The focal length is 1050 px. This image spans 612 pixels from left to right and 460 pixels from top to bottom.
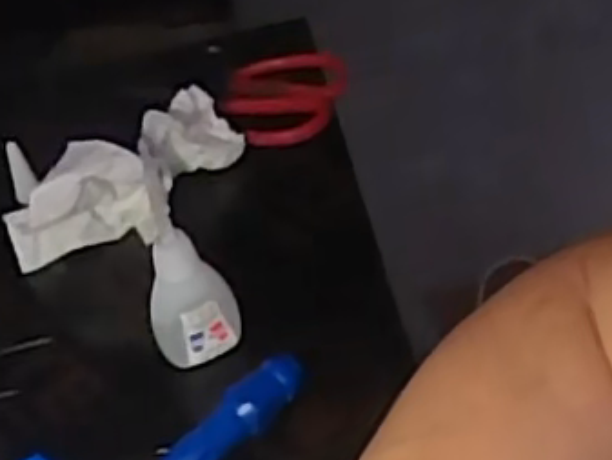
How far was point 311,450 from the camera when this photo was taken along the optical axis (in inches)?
16.34

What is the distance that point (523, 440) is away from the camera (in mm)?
333

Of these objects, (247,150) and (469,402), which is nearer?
(469,402)

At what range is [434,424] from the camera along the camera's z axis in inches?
13.29

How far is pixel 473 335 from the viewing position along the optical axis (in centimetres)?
36.9

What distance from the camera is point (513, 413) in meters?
0.34

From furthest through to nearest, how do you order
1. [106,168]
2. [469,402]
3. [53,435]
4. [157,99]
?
[157,99] > [106,168] > [53,435] > [469,402]

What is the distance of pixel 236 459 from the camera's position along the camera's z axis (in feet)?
1.34

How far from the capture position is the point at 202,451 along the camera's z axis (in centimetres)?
40.2

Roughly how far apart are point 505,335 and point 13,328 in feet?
0.79

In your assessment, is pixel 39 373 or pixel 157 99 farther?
pixel 157 99

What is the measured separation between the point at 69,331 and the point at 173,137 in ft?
0.36

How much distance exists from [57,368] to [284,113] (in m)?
0.20

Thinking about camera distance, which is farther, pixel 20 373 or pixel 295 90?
pixel 295 90

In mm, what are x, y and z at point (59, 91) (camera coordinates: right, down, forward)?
(-140, -79, 620)

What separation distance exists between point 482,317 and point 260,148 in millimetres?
217

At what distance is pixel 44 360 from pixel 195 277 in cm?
8.8

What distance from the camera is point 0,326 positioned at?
0.50 meters

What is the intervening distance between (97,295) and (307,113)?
0.15 metres

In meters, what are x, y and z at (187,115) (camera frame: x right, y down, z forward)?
(-0.061, -0.059, 0.557)

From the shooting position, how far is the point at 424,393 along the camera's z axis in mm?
352

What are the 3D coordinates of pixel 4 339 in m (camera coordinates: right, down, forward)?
(-0.134, 0.049, 0.487)

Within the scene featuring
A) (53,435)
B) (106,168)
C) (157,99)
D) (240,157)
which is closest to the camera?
(53,435)
